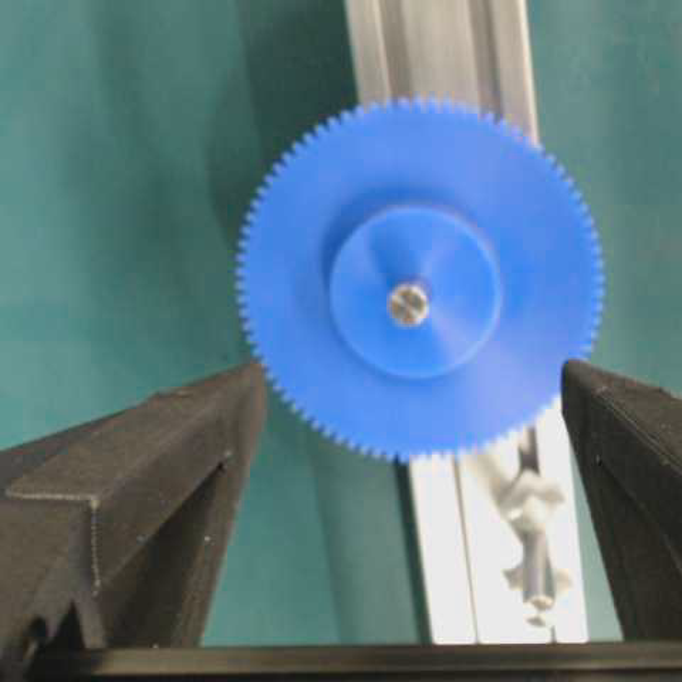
<question>Width of the gear greater than 90 mm?</question>
<answer>Yes</answer>
<question>Based on this photo, what's the distance between the gear @ (422, 277) and the rail @ (442, 58)? Give it in mm.</question>
<answer>81 mm</answer>
<question>Need to know the nearer one: the gear or the bracketed peg.</question>
<answer>The gear</answer>
<question>What's the camera's distance to the rail? Give it in mm.</question>
<answer>318 mm</answer>
